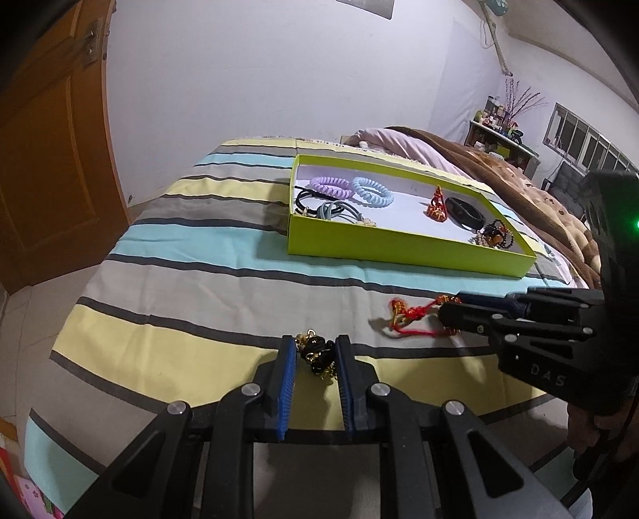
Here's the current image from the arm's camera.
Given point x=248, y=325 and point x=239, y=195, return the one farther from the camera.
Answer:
point x=239, y=195
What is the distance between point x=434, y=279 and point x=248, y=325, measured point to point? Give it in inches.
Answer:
6.0 inches
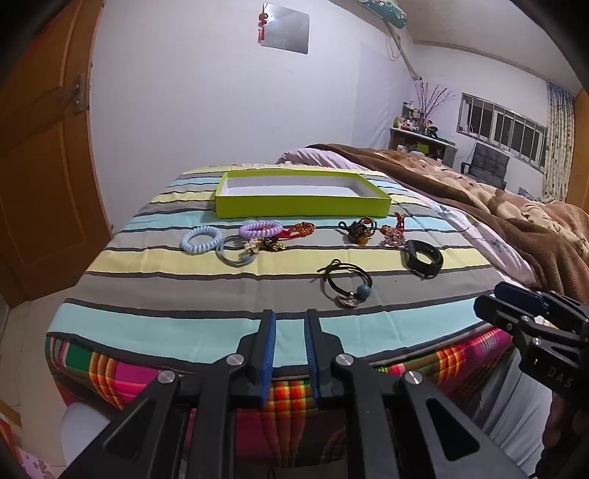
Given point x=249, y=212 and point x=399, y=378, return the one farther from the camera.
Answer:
point x=249, y=212
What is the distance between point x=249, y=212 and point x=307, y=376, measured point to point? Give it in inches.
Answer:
9.5 inches
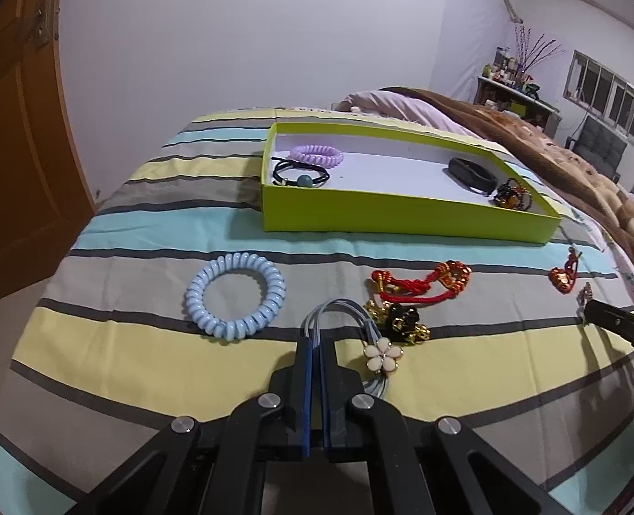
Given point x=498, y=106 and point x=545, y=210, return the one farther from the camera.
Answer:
point x=498, y=106
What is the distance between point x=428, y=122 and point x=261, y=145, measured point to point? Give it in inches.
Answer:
18.7 inches
